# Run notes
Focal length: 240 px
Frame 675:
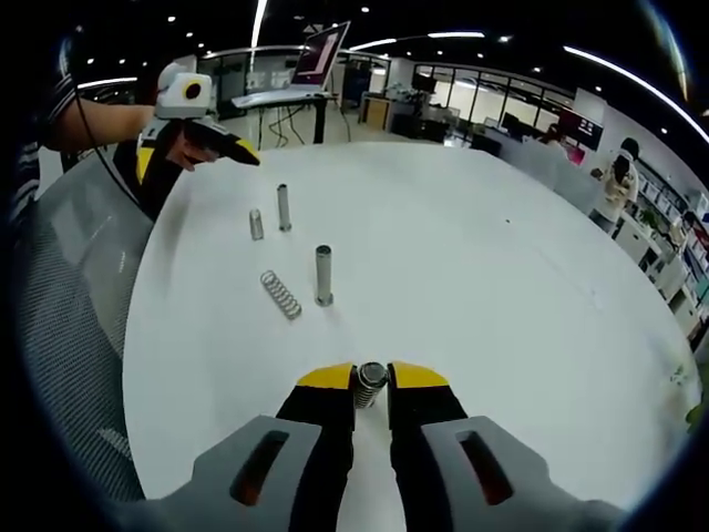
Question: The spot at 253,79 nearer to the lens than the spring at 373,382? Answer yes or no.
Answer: No.

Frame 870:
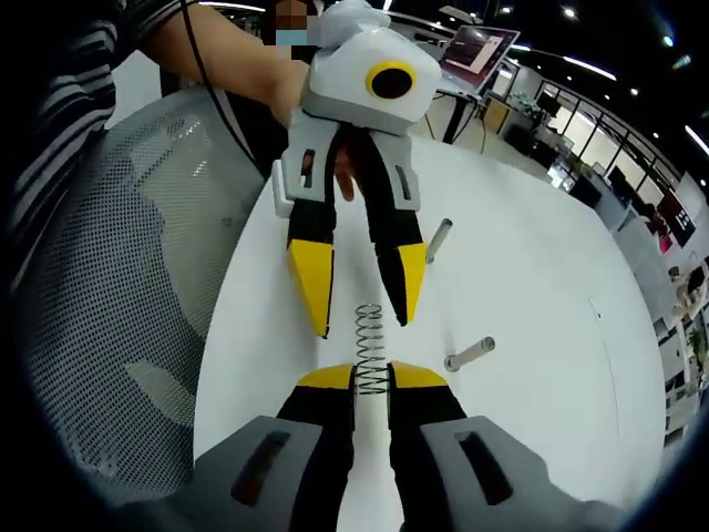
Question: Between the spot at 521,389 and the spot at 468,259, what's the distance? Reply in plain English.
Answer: It comes to 17.4 centimeters.

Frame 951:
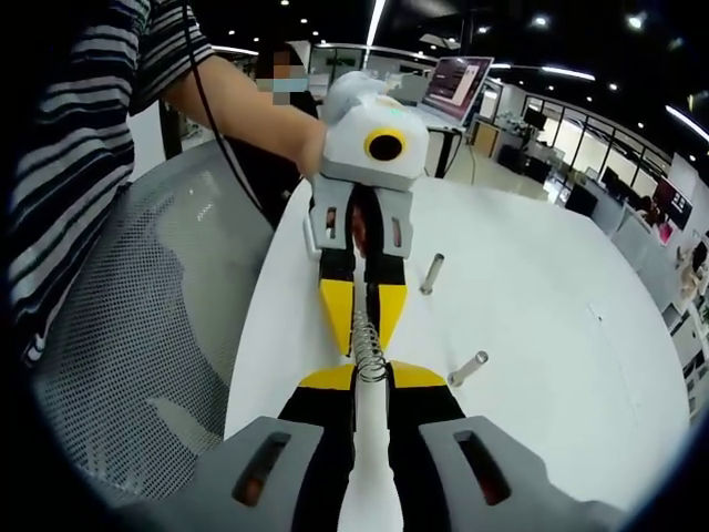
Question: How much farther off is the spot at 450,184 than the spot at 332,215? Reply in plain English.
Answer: The spot at 450,184 sits 42.7 centimeters further back.

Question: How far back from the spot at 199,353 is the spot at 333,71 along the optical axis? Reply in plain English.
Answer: 371.5 centimeters.

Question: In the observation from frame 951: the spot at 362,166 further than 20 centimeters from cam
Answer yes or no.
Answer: No.

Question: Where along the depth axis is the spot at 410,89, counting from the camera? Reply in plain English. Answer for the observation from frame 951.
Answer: Approximately 412.0 centimeters.

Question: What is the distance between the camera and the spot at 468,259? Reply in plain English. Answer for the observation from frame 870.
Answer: Somewhere near 28.0 centimeters.

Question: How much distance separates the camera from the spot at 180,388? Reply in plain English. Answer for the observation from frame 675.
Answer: I'd estimate 11.9 centimeters.

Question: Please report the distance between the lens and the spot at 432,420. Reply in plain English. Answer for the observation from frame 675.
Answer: It's about 5.9 centimeters away.

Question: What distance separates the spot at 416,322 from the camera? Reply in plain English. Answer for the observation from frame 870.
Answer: 21.2 centimeters from the camera.

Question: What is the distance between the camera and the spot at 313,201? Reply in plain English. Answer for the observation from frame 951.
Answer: About 16.6 centimeters from the camera.

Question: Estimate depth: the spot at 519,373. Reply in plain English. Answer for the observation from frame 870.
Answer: Looks like 18.9 centimeters.

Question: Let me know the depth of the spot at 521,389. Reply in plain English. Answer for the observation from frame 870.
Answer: That's 17.7 centimeters.

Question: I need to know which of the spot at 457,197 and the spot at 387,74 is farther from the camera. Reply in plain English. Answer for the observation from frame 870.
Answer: That would be the spot at 457,197.

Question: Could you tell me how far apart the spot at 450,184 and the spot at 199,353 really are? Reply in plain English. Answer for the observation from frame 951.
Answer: 65.7 centimeters

